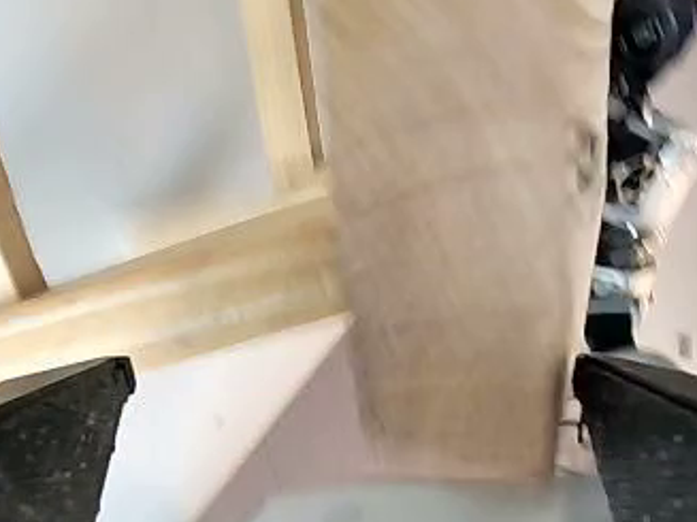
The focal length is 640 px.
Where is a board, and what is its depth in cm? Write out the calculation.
Pixel: (452, 162)
Opposite edges: (329, 127), (602, 127)
Apparent size = 602 - 329 = 273 px
Real size ~ 3.4 cm
Depth = focal length * real size / apparent size = 640 * 3.4 / 273 = 8.0 cm
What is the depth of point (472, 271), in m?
0.088
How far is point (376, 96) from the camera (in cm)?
8.2
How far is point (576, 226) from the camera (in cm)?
8.4
